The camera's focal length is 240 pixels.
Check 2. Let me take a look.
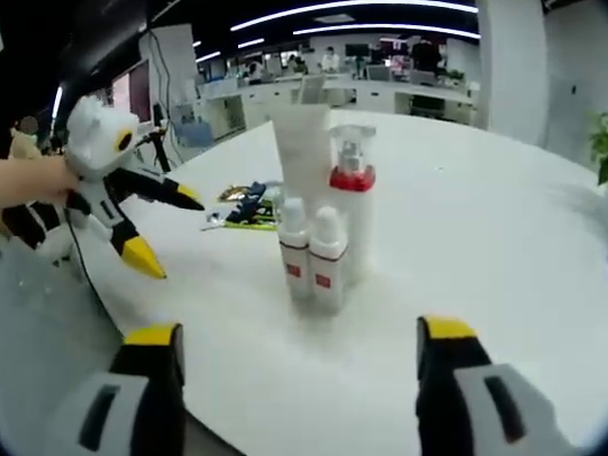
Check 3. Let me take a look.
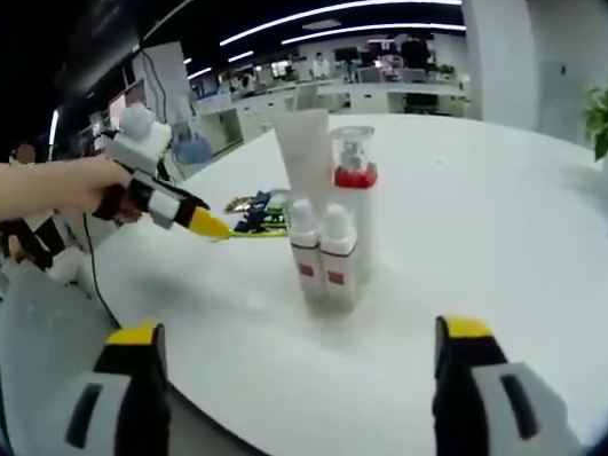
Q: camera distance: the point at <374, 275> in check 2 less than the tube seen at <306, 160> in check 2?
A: No
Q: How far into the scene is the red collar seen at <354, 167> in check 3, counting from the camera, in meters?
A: 0.205 m
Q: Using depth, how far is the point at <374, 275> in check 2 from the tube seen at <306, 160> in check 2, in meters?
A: 0.154 m
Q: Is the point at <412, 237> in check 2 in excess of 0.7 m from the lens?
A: No
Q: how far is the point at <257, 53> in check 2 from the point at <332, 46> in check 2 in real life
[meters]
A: 1.781 m
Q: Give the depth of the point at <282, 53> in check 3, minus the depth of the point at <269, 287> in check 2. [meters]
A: 4.032 m
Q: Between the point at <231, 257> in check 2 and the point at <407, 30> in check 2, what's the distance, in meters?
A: 6.219 m
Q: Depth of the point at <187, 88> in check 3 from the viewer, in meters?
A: 3.589 m
